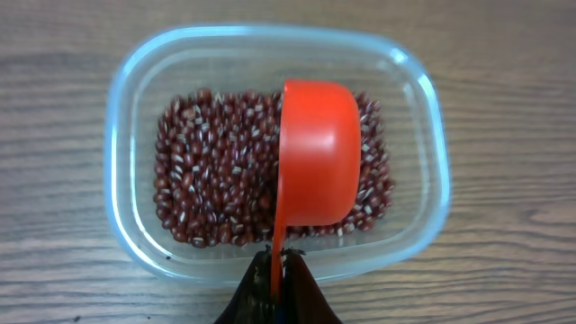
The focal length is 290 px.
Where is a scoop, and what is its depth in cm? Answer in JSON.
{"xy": [319, 167], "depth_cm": 9.5}
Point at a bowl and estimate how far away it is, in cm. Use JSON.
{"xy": [222, 49], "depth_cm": 14.0}
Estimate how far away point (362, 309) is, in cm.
20.0
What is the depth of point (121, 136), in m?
0.119
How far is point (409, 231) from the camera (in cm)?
14.4
